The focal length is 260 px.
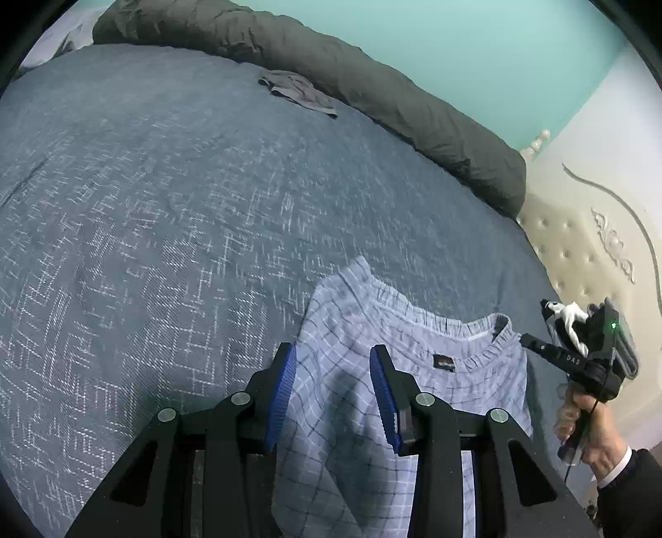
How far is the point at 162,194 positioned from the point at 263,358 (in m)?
0.138

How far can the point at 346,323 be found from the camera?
0.174 metres

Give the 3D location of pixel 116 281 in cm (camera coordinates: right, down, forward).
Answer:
(-11.8, 0.0, 10.3)

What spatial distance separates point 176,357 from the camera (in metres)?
0.106

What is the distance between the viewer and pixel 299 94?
427 mm

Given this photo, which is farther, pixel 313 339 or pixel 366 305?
pixel 366 305

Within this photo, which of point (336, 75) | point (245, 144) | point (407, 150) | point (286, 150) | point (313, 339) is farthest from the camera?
point (407, 150)

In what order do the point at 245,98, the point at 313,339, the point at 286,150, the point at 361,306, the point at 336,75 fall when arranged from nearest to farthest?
the point at 313,339 → the point at 361,306 → the point at 286,150 → the point at 245,98 → the point at 336,75

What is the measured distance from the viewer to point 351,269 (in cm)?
20.6

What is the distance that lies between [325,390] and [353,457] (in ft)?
0.142

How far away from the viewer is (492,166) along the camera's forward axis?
757 mm

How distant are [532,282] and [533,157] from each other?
82.8cm

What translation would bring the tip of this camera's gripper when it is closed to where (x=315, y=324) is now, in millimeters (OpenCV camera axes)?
(-10, -7, 30)

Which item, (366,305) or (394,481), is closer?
(394,481)

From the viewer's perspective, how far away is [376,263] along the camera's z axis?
0.239 m

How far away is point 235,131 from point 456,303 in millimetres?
334

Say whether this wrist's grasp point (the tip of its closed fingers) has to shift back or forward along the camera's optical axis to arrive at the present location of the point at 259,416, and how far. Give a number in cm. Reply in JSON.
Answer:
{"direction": "back", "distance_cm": 6.2}

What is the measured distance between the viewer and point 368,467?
0.371ft

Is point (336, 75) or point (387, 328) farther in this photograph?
point (336, 75)

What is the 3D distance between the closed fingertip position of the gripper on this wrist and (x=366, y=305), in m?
0.070

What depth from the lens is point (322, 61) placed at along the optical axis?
480mm

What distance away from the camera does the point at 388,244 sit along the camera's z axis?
27.0cm

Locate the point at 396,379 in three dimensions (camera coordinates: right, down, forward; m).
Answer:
(0.024, 0.037, 0.090)

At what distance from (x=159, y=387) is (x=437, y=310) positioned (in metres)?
0.250

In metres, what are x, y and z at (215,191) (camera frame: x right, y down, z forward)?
(-0.094, -0.071, 0.181)

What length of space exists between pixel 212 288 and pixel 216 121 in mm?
233

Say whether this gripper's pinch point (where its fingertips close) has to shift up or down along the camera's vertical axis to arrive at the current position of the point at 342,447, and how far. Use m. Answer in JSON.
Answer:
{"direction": "down", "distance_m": 0.057}
